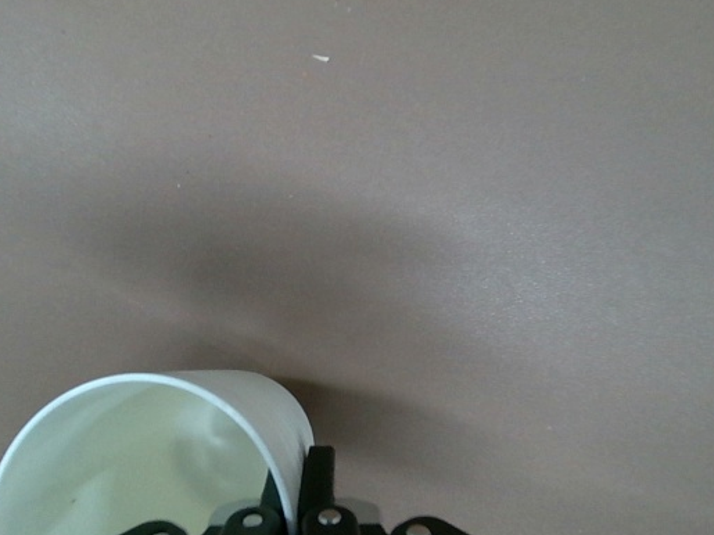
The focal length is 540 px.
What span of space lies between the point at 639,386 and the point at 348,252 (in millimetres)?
117

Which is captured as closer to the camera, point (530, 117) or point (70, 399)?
point (70, 399)

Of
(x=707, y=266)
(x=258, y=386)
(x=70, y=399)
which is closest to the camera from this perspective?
(x=70, y=399)

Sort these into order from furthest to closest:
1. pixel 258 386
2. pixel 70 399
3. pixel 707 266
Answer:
pixel 707 266
pixel 258 386
pixel 70 399

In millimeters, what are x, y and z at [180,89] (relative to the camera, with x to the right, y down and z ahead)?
(-68, -69, 205)

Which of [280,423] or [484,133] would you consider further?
[484,133]

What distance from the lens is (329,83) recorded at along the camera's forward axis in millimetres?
202

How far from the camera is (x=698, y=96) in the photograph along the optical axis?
194 mm

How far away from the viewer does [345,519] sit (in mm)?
116

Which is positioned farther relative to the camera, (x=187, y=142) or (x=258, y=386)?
(x=187, y=142)

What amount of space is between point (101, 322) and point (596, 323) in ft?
0.620

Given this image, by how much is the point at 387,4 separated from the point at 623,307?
0.141 meters

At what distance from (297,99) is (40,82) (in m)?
0.103

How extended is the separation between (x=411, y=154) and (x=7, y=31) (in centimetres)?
16.8

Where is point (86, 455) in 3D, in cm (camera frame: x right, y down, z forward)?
(-8.2, 5.7, 15.8)

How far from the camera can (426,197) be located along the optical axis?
0.201 m

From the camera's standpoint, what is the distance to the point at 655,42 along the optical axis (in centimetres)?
19.5

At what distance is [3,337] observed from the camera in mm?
211

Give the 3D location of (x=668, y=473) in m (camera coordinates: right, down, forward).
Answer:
(0.114, 0.075, 0.197)

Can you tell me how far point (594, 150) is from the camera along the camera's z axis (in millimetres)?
197

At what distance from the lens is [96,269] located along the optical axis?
0.684 ft

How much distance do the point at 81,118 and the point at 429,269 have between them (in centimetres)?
14.8

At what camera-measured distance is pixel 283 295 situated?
20.4 centimetres
